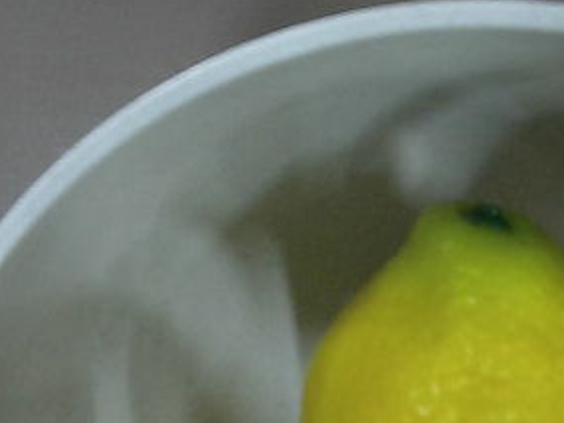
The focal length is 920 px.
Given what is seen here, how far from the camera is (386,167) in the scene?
0.173m

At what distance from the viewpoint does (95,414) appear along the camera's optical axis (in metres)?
0.159

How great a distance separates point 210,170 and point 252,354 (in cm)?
5.5

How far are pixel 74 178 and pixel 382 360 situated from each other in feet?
0.164

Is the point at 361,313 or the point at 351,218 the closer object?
the point at 361,313

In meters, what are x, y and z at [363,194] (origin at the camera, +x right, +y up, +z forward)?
(0.015, 0.003, 0.175)

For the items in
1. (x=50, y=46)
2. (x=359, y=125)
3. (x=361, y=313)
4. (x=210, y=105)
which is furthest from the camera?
(x=50, y=46)

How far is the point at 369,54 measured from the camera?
11.5cm

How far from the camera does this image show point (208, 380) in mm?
182

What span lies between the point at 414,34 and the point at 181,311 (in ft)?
0.266

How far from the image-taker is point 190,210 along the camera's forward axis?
6.15 inches

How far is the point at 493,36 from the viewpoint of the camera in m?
0.109

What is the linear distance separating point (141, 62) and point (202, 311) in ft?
0.163

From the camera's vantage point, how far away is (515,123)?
16.3 centimetres

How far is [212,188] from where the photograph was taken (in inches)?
6.12

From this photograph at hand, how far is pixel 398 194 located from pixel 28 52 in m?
0.077

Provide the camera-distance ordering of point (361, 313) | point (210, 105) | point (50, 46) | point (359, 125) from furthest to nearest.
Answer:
point (50, 46)
point (359, 125)
point (361, 313)
point (210, 105)

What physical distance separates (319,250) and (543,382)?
6.2 centimetres

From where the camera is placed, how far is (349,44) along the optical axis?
109 millimetres

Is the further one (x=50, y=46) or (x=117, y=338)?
(x=50, y=46)

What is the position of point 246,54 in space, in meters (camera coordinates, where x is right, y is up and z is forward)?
(-0.004, 0.018, 0.109)

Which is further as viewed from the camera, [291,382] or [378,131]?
[291,382]

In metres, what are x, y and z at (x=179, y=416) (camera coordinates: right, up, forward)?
(-0.019, -0.038, 0.176)
